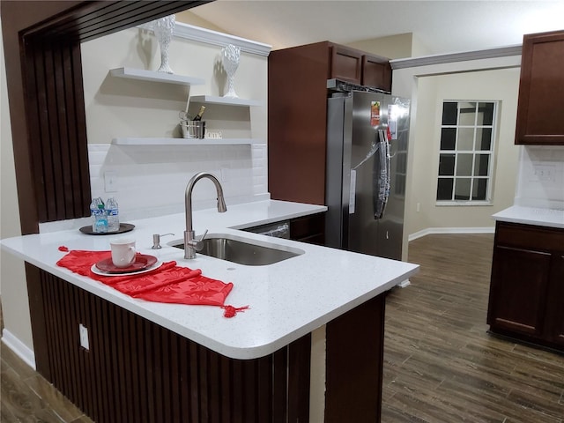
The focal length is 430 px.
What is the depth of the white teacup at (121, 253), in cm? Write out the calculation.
Edges: (123, 238), (123, 267)
Real span ≈ 10.8 cm
Span in the image = 267 - 238 = 29 px
Distance from the camera = focal length · real span / span in the image = 430 · 10.8 / 29 = 160.1 cm
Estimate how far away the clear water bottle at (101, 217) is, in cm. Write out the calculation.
Edges: (101, 202), (101, 233)
Real span ≈ 16.9 cm
Span in the image = 233 - 202 = 31 px
Distance from the camera = focal length · real span / span in the image = 430 · 16.9 / 31 = 234.4 cm
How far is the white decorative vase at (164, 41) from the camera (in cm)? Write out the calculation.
Edges: (166, 16), (163, 72)
Real span ≈ 35.2 cm
Span in the image = √((166 - 163)² + (72 - 16)²) = 56 px
Distance from the camera = focal length · real span / span in the image = 430 · 35.2 / 56 = 270.3 cm
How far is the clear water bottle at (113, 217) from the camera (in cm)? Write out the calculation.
Edges: (110, 197), (114, 232)
Real span ≈ 19.6 cm
Span in the image = √((114 - 110)² + (232 - 197)²) = 35 px
Distance from the camera = focal length · real span / span in the image = 430 · 19.6 / 35 = 240.8 cm
